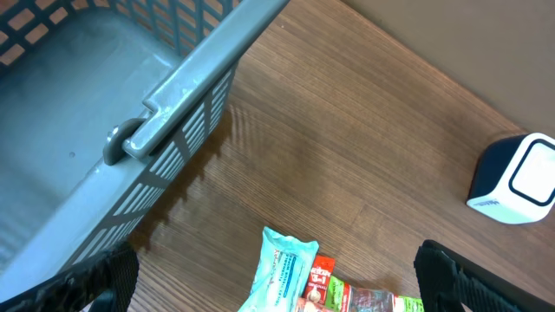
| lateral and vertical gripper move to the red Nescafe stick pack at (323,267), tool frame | Right by 61 millimetres and down by 231 millimetres |
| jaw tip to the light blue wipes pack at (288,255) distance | 291 millimetres |
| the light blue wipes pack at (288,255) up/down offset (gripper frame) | Down by 207 millimetres |
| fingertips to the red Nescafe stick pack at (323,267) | 316 millimetres |
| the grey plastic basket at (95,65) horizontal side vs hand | Left |
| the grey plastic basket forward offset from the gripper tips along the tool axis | 309 millimetres |
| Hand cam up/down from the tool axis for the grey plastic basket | Up |
